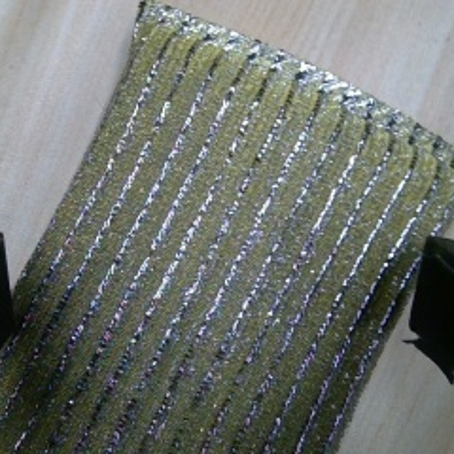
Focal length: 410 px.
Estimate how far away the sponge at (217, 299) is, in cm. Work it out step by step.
Actual span ≈ 9.2 cm
Endpoints: (50, 223), (368, 368)
Span in pixels = √((368 - 50)² + (368 - 223)²) = 349 px
Distance = focal length × actual span / span in pixels = 410 × 9.2 / 349 = 10.8 cm
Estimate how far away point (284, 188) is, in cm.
10.7
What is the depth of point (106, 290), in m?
0.107
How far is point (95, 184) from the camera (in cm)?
11.0
